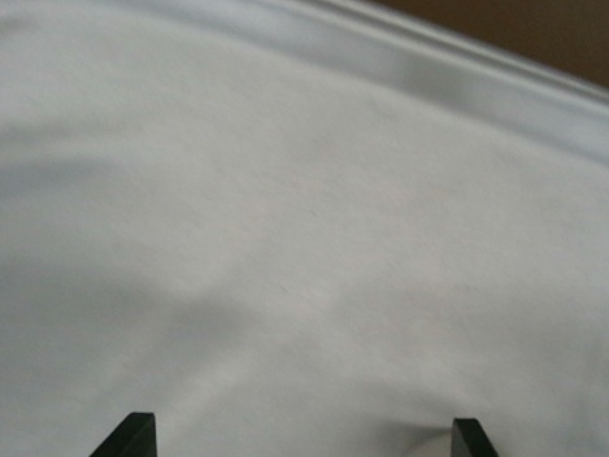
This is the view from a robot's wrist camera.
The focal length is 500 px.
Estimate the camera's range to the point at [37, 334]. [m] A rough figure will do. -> 0.28
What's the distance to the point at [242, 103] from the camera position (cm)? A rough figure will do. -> 28
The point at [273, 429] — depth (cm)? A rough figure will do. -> 28
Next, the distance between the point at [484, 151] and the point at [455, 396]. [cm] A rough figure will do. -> 14
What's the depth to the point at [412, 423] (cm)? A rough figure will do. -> 28
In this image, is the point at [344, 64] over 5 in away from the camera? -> Yes.
